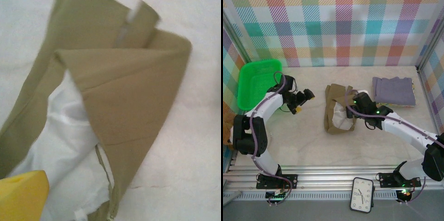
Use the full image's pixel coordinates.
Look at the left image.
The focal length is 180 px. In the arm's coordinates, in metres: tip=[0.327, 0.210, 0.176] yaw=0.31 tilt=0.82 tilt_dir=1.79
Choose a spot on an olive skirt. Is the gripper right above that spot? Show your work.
Olive skirt: at (128, 101)
Where the gripper would land: (127, 179)
Offset right in the picture ≈ 0.000 m
Offset up in the picture ≈ 0.091 m
Picture right, in the arm's axes = (cos(yaw), sin(yaw)) = (cos(0.31), sin(0.31)) = (0.952, 0.305)
Picture up, in the arm's axes = (-sin(yaw), cos(yaw)) = (-0.305, 0.952)
Move = offset right * picture right + offset up * picture up = 0.000 * (0.952, 0.305) + 0.091 * (-0.305, 0.952) = (-0.028, 0.087) m
New position = tip + move = (0.327, 0.210) + (-0.028, 0.087) = (0.299, 0.297) m
Distance to move = sqrt((-0.028)^2 + 0.087^2) = 0.091 m
Lined up (within 0.02 m)? 0.091 >= 0.02, so no
